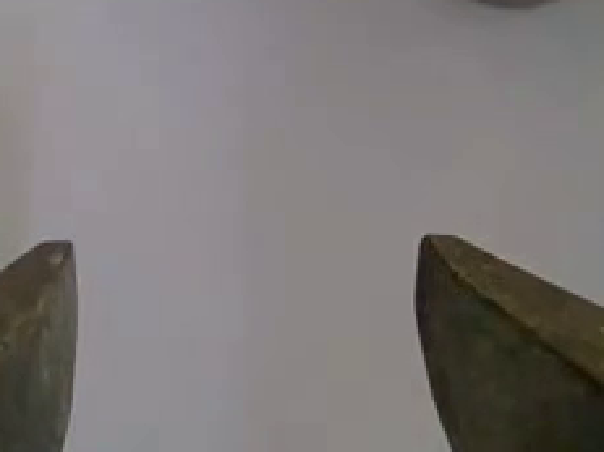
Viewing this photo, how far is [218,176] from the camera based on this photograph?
251mm

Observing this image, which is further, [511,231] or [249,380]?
[511,231]

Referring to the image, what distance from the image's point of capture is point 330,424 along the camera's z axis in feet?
0.739

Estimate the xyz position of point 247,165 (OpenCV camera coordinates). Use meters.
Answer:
(-0.017, -0.018, 0.254)

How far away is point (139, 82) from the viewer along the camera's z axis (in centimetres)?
26.1

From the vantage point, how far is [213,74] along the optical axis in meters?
0.266

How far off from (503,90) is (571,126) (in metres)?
0.023

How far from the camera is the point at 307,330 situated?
0.770 ft

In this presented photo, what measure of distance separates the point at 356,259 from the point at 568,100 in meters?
0.090

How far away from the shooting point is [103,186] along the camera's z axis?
0.802ft

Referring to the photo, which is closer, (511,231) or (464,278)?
(464,278)

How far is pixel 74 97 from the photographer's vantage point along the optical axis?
256 millimetres

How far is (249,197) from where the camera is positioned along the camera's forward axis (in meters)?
0.249

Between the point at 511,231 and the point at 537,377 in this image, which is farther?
the point at 511,231

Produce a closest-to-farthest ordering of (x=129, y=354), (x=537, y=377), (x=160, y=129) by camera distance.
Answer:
1. (x=537, y=377)
2. (x=129, y=354)
3. (x=160, y=129)

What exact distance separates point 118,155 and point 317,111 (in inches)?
2.49

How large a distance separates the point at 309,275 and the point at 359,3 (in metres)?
0.100

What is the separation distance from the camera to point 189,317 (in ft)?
0.759

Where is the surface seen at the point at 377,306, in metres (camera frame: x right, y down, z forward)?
(0.019, 0.021, 0.241)

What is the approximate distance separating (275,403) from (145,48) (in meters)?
0.119

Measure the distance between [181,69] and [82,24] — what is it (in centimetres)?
3.7

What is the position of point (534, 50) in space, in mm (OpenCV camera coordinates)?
(74, -57, 286)

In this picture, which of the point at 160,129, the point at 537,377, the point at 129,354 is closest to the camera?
the point at 537,377
